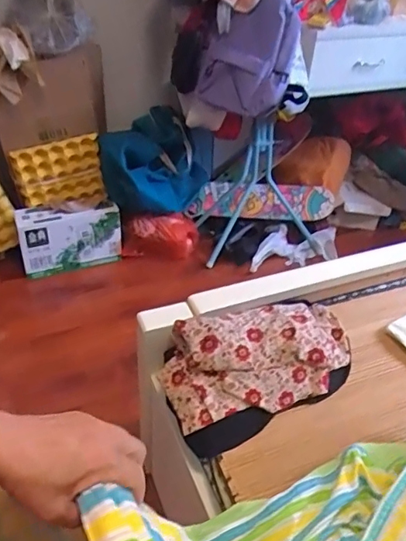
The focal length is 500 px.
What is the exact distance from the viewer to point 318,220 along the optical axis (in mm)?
1908

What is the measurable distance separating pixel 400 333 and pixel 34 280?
1195mm

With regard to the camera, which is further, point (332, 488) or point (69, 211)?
point (69, 211)

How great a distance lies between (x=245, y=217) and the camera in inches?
72.61

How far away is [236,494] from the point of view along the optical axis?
2.425ft

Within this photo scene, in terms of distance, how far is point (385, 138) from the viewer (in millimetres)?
2067

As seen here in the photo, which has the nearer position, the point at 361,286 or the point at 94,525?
the point at 94,525

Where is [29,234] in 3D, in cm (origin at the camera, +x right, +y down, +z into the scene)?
(-56.3, -11.7, 162.5)

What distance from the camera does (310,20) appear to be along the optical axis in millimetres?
1541

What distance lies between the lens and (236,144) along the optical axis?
195.1 centimetres

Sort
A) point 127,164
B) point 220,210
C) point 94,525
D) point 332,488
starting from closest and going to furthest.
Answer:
point 94,525, point 332,488, point 127,164, point 220,210

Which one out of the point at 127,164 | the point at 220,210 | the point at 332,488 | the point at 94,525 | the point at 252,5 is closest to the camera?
the point at 94,525

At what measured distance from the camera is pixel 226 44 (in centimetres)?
150.7

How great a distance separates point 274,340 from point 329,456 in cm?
19.7

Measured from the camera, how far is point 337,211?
6.429 ft

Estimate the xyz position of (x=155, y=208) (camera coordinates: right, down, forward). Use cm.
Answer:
(-16.9, -22.2, 178.1)

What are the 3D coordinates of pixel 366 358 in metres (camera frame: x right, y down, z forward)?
(0.302, 0.163, 0.936)

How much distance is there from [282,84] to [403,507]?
1.138m

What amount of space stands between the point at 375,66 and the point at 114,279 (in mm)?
1111

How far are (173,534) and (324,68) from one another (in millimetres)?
1368

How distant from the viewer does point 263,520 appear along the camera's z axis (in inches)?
26.08

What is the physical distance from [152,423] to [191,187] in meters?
1.012

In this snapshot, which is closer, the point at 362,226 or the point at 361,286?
the point at 361,286
